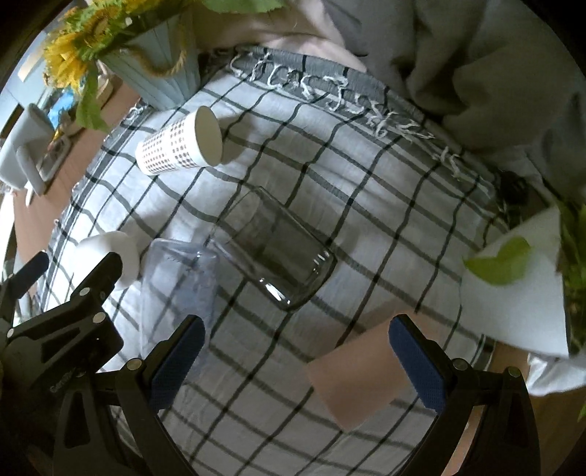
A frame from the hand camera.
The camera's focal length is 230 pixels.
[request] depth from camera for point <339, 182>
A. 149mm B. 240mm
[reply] B.
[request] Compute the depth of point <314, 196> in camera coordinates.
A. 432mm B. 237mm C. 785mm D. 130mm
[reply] B.
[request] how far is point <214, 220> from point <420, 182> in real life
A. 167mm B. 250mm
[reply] B.
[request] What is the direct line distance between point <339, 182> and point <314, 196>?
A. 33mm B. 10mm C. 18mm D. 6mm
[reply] A.
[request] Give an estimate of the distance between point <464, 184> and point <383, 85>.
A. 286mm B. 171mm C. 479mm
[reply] B.
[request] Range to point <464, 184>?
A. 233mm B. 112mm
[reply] A.
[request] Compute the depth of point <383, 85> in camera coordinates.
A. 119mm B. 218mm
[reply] B.
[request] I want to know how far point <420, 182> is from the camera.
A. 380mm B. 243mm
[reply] B.
